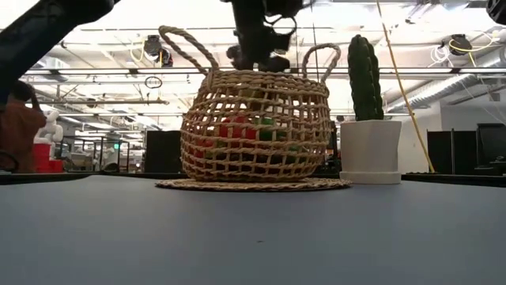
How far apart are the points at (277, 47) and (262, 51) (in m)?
0.04
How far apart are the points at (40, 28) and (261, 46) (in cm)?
35.7
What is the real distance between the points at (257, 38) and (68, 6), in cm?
30.9
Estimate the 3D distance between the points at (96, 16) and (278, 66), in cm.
33.2
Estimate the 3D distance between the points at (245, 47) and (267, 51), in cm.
4.7
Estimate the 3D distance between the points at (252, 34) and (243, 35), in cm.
1.7
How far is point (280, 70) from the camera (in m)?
0.47
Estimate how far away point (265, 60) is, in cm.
48.0
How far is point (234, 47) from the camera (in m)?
0.58
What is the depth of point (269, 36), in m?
0.51
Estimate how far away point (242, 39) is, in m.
0.50
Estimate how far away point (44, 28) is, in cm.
39.3
